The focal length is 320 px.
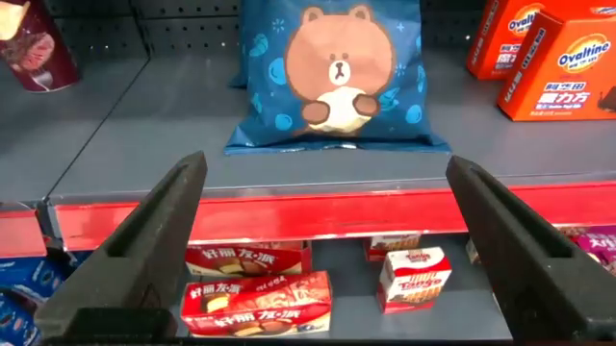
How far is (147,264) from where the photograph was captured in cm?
7.6

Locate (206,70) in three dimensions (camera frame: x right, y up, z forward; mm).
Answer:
(-140, 141, 438)

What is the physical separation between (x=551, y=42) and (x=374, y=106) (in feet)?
0.581

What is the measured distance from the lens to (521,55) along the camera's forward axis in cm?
31.9

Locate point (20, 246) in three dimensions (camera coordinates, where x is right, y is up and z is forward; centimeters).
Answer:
(-24.5, -6.4, 26.7)

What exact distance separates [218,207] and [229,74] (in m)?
0.233

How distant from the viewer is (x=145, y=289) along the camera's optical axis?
0.246 ft

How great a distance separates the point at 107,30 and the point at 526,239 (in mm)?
545

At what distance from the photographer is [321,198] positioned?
269 mm

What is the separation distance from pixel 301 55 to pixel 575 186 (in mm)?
265

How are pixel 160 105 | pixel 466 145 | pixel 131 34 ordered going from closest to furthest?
pixel 466 145 < pixel 160 105 < pixel 131 34

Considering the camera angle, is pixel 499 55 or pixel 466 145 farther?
pixel 499 55

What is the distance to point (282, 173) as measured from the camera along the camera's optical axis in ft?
0.929

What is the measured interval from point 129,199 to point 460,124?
1.093ft

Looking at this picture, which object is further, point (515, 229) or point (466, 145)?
point (466, 145)

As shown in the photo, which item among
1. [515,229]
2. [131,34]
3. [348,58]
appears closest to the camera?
[515,229]

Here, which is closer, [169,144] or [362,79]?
[362,79]

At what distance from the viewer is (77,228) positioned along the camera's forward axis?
0.264m

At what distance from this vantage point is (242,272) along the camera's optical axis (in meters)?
0.625

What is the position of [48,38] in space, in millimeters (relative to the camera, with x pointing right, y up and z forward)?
(-314, 162, 379)

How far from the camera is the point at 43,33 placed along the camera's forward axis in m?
0.374

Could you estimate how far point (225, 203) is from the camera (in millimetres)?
266

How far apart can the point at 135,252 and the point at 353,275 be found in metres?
0.616
